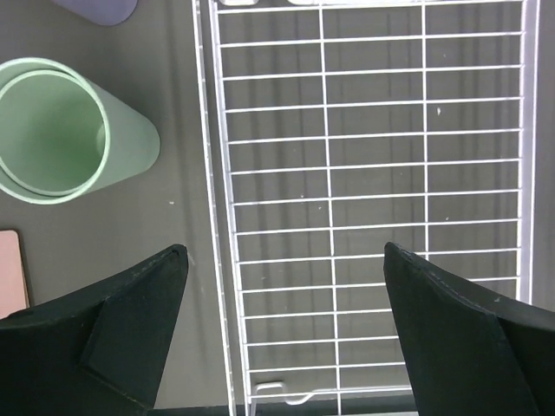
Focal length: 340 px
**Question:** Give me the side offset to the dish rack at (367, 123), measured from the fingertips. I need it in centimeters. Number only. Use signs: + is right.
**Answer:** 8.0

**Question:** How far is the dish rack in front of your fingers, counting only the gripper's forward direction, in centimeters? Number only.
**Answer:** 19.3

**Question:** what's the forward distance to the green cup from the fingertips along the approach axis
I need it in centimeters. Number only.
**Answer:** 15.3

**Question:** I need to line up with the green cup. How far sideways, in centimeters? Number only. Use signs: + is right.
**Answer:** -18.7

